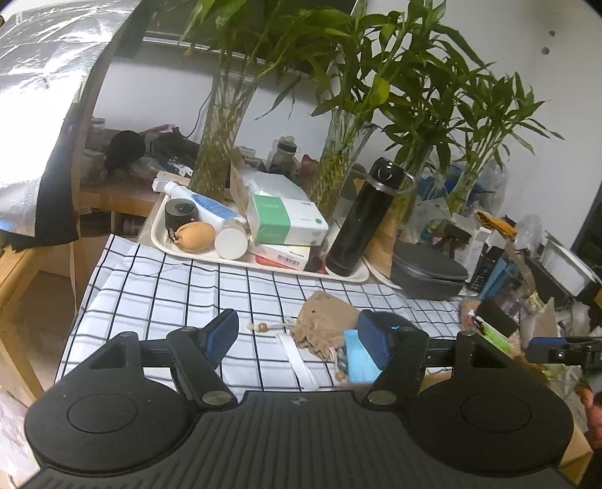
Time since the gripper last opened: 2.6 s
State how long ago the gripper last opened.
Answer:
The gripper last opened 2.6 s ago.
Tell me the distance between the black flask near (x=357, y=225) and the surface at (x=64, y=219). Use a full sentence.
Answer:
As the crow flies, the black flask near (x=357, y=225) to the surface at (x=64, y=219) is 568 mm.
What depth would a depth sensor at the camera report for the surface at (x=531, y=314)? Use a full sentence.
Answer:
The depth at the surface at (x=531, y=314) is 541 mm.
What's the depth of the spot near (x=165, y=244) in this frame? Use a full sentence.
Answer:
The spot near (x=165, y=244) appears at a camera distance of 412 mm.
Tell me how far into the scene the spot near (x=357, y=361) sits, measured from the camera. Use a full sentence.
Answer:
Measured from the camera, the spot near (x=357, y=361) is 320 mm away.
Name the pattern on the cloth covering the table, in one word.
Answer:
Checked
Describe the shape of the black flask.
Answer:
The black flask is a tall, slim cylinder.
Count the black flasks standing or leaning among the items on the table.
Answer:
There is one black flask.
